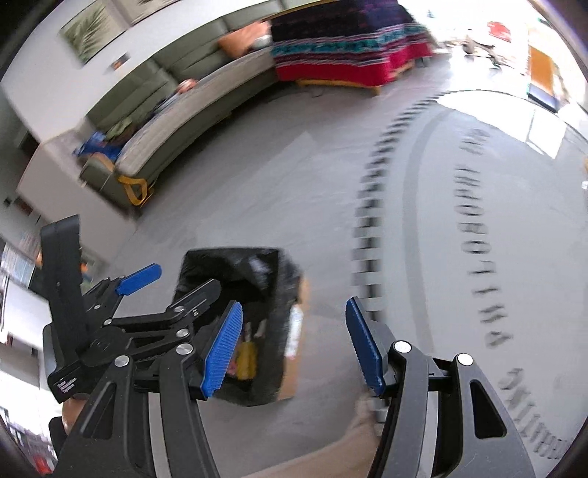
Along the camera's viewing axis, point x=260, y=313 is 60.0 cm out.
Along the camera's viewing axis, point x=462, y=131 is 22.9 cm out.
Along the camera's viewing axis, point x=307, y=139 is 102.2 cm out.
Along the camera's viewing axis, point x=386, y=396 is 6.4 cm out.
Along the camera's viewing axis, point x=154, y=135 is 104.3 cm out.
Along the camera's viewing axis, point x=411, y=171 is 22.5 cm out.
